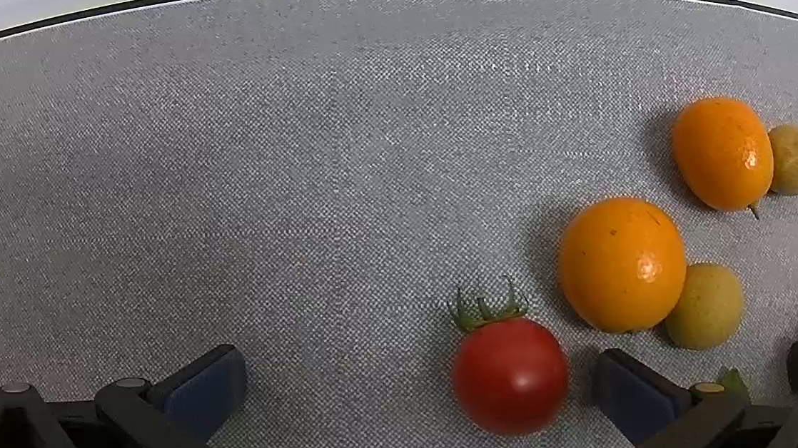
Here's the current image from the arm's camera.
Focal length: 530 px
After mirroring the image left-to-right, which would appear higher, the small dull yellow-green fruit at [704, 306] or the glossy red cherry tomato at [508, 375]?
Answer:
the small dull yellow-green fruit
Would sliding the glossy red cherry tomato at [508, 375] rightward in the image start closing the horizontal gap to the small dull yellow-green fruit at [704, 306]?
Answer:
yes
